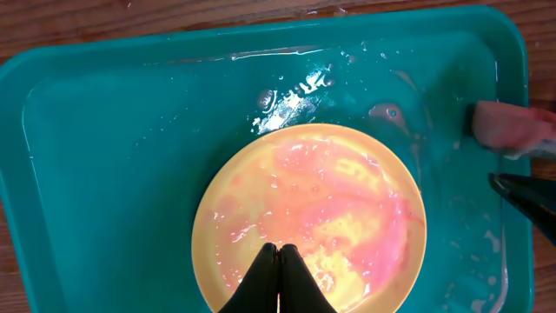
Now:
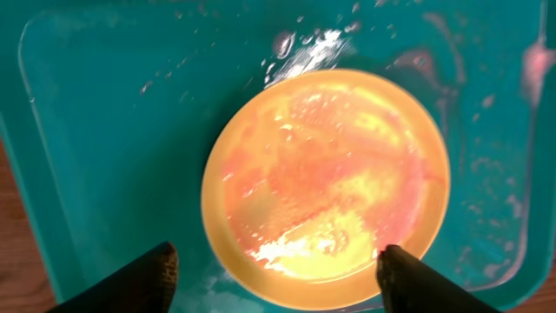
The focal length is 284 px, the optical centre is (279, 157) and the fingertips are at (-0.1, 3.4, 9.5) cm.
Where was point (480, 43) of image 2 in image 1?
[443, 94]
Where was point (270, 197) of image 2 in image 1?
[259, 241]
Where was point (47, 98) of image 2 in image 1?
[45, 154]
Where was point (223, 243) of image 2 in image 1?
[213, 289]
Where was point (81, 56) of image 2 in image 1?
[78, 115]
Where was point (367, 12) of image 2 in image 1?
[341, 69]
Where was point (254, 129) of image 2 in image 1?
[241, 178]
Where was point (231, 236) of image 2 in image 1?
[221, 281]
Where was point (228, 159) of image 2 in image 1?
[218, 206]
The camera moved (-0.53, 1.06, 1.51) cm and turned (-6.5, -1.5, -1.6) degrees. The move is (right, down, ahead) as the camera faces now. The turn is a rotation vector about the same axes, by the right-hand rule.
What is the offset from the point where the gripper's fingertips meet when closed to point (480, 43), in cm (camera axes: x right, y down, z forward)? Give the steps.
In image 1: (443, 94)
Lens distortion: small
With the camera's turn undone = (443, 94) rotated by (6.5, 1.5, 1.6) degrees = (461, 63)
Disparity in y = 63 - 43 = 20 px
Pixels from centre = 63 - 157 = -94 px
Depth = (focal length · move down - pixels from centre · move ahead) / disparity = (284 · 1.06 - (-94) · 1.51) / 20 = (301.04 - (-141.94)) / 20 = 442.98 / 20 = 22.1 cm
Right of the camera ≈ 16.0 cm
Down from the camera ≈ -9.1 cm
From the fingertips = (right, down, depth) - fingertips = (16.0, -9.1, 22.1) - (-0.1, 3.4, 9.5) = (16.1, -12.5, 12.6) cm
Between the fingers? no
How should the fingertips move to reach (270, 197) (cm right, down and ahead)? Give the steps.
In image 1: (259, 241)
Lens distortion: small
With the camera's turn undone = (259, 241) rotated by (6.5, 1.5, 1.6) degrees = (265, 206)
Disparity in y = 206 - 197 = 9 px, too small to triangulate
Estimated depth ≈ 22.1 cm
Right of the camera = (x - centre x) · depth / focal length = (270 - 279) · 22.1 / 284 = -0.7 cm
Down from the camera = (y - centre y) · depth / focal length = (197 - 157) · 22.1 / 284 = 3.1 cm
From the fingertips = (right, down, depth) - fingertips = (-0.7, 3.1, 22.1) - (-0.1, 3.4, 9.5) = (-0.6, -0.3, 12.6) cm
Between the fingers? no
